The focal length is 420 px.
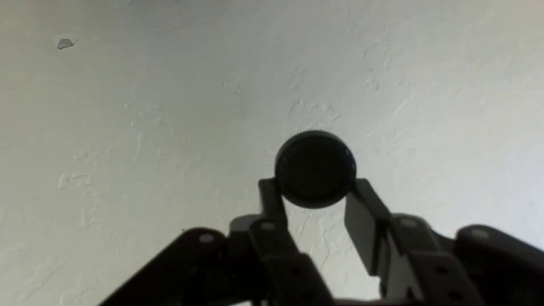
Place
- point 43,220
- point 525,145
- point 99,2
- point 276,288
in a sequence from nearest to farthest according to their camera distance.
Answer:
point 276,288 < point 43,220 < point 99,2 < point 525,145

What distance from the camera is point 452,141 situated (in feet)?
1.229

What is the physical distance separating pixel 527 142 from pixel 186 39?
30.9cm

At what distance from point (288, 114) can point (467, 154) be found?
159mm

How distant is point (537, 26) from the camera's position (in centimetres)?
39.4

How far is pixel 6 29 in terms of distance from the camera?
33.4cm

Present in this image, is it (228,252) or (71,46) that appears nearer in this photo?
(228,252)

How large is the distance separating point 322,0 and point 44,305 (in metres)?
0.341

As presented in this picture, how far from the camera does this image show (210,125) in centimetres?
34.8

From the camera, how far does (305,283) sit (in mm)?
95

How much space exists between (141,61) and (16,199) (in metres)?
0.151

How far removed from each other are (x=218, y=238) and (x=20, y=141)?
0.925 feet

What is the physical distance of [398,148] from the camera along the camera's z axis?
367 millimetres

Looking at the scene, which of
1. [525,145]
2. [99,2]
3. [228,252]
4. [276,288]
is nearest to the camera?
[276,288]

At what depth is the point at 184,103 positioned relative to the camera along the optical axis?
0.347m

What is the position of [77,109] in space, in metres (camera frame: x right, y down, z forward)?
(-0.161, -0.036, 0.336)

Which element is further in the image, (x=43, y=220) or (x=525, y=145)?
(x=525, y=145)

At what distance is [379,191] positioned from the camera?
363 mm

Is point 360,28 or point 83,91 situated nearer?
point 83,91

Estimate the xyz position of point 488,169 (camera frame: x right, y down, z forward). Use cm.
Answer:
(18.5, 1.4, 37.7)

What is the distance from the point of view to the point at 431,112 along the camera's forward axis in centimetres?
37.4

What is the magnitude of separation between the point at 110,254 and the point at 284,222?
247mm

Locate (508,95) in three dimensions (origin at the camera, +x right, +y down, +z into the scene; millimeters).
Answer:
(206, -50, 385)
